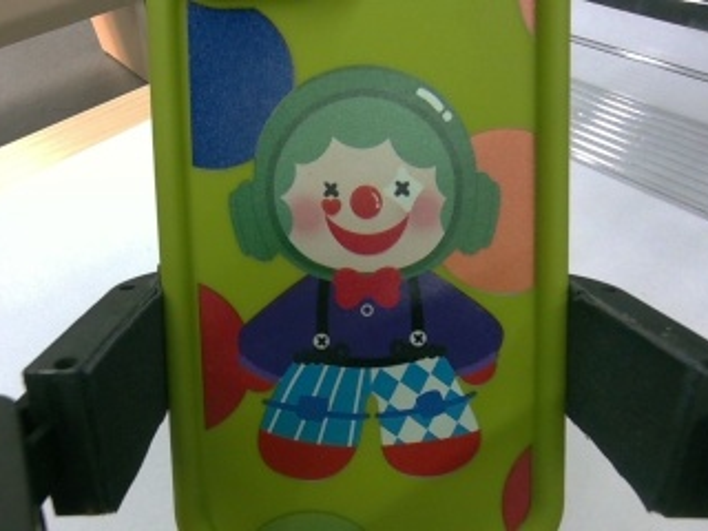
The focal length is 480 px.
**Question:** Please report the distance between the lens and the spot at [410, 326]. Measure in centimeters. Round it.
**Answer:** 8 cm

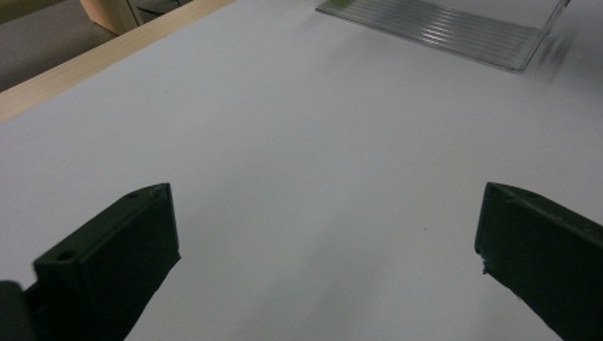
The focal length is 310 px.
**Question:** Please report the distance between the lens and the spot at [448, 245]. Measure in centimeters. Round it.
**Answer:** 20 cm

